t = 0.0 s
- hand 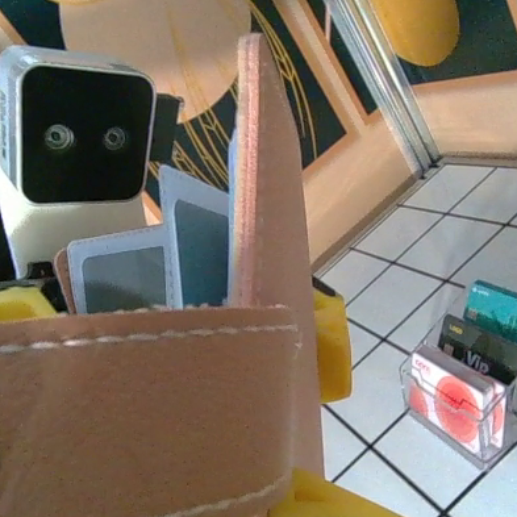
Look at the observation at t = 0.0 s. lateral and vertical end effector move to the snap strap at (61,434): left: 2 centimeters and up: 4 centimeters
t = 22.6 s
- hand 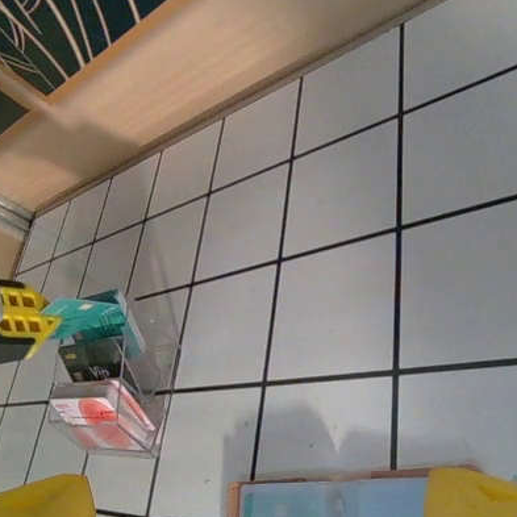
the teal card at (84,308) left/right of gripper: left
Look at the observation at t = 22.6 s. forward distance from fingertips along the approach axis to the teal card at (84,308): 32 centimeters
